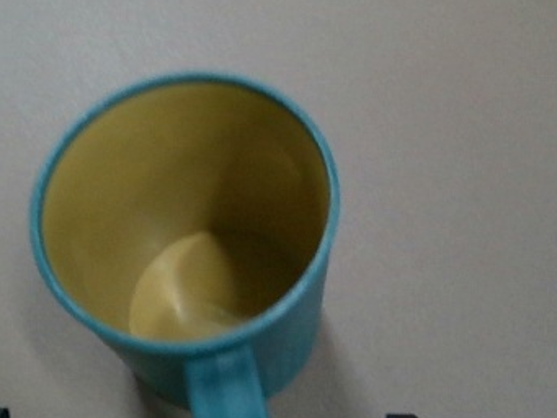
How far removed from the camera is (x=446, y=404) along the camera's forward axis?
23.0 centimetres

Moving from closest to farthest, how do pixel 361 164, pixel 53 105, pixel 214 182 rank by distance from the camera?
pixel 214 182 < pixel 361 164 < pixel 53 105

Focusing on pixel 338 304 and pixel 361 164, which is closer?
pixel 338 304

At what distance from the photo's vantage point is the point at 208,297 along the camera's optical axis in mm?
250

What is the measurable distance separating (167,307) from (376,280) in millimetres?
83

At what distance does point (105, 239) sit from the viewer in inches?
8.36

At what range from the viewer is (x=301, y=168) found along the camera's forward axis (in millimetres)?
196

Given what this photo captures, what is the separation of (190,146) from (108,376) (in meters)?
0.096

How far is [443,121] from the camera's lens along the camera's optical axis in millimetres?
289

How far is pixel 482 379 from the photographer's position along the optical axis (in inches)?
9.20

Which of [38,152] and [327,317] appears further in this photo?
[38,152]

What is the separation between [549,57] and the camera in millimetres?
305

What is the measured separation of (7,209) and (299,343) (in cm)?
15.3

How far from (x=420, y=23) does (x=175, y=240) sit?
0.165m

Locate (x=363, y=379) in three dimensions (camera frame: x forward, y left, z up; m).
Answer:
(0.235, -0.031, -0.063)

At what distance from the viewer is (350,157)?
0.282 meters

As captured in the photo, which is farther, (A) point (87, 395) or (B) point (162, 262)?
(B) point (162, 262)

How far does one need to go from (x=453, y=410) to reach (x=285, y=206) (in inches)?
3.71

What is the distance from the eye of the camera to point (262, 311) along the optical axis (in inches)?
9.72

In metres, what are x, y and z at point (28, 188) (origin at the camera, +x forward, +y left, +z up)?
(0.278, 0.112, 0.009)

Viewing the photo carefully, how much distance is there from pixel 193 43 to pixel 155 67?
0.023m

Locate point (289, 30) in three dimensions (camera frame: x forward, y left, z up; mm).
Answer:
(319, -5, 90)

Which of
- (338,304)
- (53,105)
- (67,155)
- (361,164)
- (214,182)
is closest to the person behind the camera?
(67,155)
